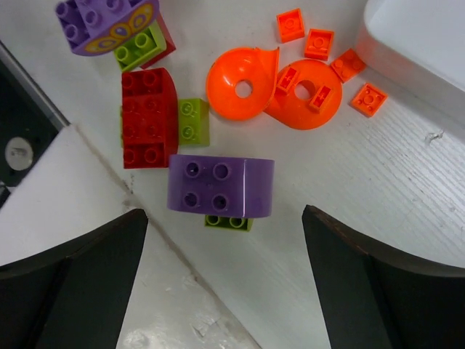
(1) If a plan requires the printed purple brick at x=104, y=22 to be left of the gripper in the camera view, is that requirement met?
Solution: yes
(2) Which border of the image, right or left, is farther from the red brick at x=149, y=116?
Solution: right
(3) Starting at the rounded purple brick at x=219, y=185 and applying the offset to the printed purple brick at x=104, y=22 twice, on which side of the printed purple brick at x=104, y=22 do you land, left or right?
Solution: left
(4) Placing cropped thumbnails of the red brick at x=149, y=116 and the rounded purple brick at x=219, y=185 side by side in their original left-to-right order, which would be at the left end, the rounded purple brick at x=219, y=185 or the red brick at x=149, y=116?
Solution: the red brick
